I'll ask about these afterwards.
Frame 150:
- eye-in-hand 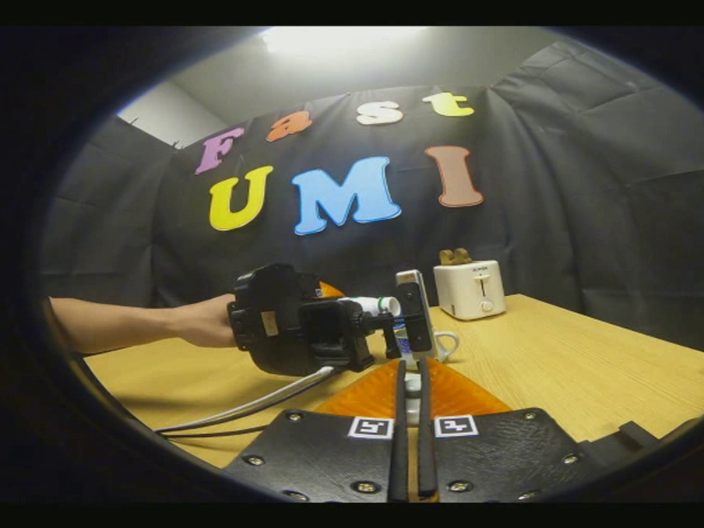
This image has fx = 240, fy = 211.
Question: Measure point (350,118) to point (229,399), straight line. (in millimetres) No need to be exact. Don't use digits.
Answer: one thousand thirty-nine millimetres

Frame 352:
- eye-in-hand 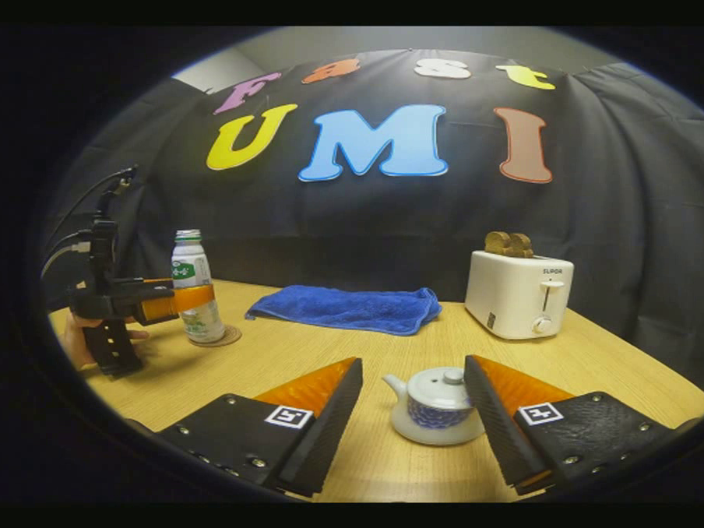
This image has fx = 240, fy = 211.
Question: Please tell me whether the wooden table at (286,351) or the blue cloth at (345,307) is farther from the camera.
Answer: the blue cloth

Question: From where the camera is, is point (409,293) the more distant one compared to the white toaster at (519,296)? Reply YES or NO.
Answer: YES

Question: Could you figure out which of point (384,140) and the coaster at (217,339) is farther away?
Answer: point (384,140)

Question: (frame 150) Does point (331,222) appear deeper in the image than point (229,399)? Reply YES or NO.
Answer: YES

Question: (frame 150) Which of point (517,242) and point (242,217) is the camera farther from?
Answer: point (242,217)

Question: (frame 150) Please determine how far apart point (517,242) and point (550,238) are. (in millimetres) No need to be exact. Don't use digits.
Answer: one hundred twenty-five millimetres

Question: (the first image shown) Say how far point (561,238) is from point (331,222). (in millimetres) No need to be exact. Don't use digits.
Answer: seven hundred sixty-eight millimetres

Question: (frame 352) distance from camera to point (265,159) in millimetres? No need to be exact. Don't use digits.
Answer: five hundred seventy-three millimetres

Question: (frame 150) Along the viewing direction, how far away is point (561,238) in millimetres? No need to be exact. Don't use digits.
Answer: five hundred twenty-seven millimetres

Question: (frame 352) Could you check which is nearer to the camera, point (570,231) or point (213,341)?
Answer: point (213,341)

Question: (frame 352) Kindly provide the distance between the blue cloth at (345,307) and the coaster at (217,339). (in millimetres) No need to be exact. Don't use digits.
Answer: two hundred twenty-six millimetres

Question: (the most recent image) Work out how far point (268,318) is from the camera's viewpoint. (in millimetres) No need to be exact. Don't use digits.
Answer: three hundred ninety-five millimetres

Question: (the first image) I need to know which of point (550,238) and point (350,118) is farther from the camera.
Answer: point (350,118)

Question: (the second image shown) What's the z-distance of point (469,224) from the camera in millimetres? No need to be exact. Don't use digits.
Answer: four hundred fifty-eight millimetres

